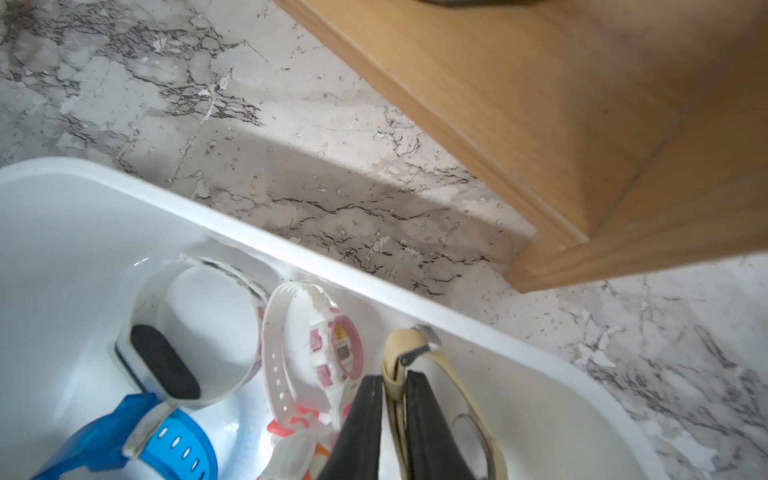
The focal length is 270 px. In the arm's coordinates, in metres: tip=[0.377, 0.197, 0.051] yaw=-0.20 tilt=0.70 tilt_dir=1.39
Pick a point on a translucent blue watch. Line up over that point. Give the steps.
Translucent blue watch: at (148, 431)
Going straight down, the gripper lands at: (387, 391)
Offset right in the picture ≈ -0.089 m
Offset up in the picture ≈ -0.016 m
Picture right, in the arm's axes = (cos(yaw), sin(yaw)) = (cos(-0.20), sin(-0.20)) = (0.980, -0.199)
Picture up, in the arm's axes = (-sin(yaw), cos(yaw)) = (0.199, 0.980)
Move = offset right × picture right + offset up × picture up = -0.089 × (0.980, -0.199) + (-0.016) × (0.199, 0.980) = (-0.090, 0.002) m
New position = tip + move = (0.377, 0.197) + (-0.090, 0.002) = (0.287, 0.199) m
Distance to move = √((-0.090)² + 0.002²) = 0.090 m
Lined up to begin with (within 0.02 m)? 0.090 ≥ 0.02, so no
